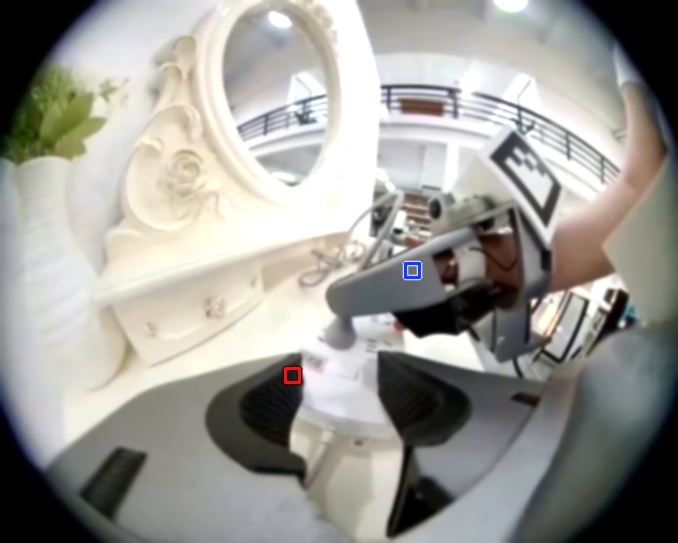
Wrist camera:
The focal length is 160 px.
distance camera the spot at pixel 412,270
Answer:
8.3 cm.
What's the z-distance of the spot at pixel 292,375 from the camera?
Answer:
8.0 cm.
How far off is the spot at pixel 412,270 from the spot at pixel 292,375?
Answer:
9.0 cm.
